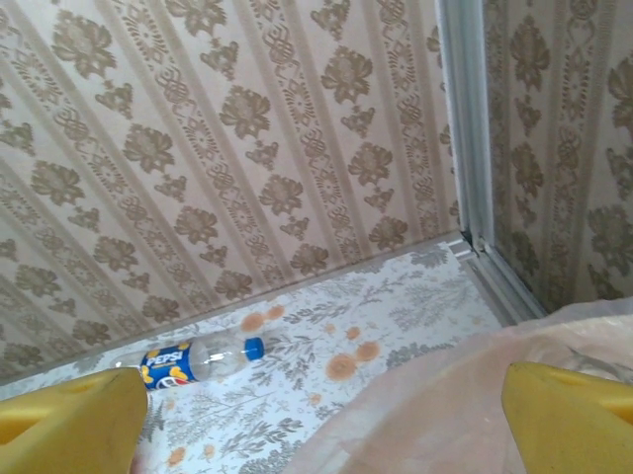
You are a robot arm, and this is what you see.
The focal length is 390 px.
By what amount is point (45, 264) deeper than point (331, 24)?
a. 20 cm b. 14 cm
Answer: b
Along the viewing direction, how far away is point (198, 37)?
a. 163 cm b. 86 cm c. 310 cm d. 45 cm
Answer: d
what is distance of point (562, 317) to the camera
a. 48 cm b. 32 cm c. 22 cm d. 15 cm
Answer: d
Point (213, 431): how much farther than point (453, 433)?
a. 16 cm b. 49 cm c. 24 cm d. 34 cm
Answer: d
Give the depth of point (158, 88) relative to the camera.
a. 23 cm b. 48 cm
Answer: b
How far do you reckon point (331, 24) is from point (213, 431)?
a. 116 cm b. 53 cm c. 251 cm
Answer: b
